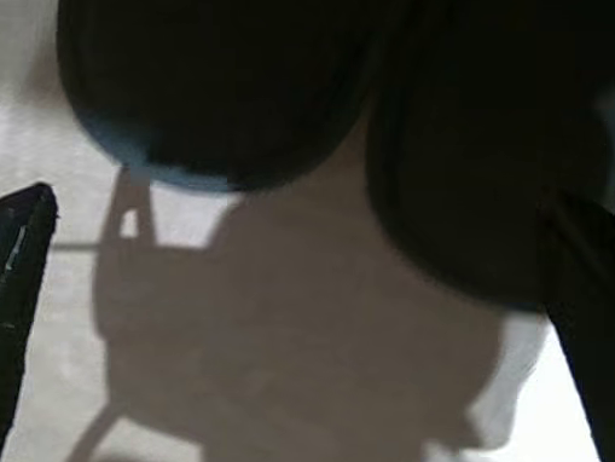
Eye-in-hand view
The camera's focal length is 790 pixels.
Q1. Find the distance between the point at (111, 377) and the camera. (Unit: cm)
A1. Close to 23.0 cm.

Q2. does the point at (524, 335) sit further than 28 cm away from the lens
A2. no

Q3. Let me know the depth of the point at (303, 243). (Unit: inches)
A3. The point at (303, 243) sits about 8.3 in away.

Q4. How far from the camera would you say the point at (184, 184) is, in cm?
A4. Depth: 20.9 cm.

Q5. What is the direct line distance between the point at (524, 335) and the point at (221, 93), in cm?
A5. Just about 10.0 cm.

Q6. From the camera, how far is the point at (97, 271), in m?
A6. The camera is 0.221 m from the point at (97, 271).

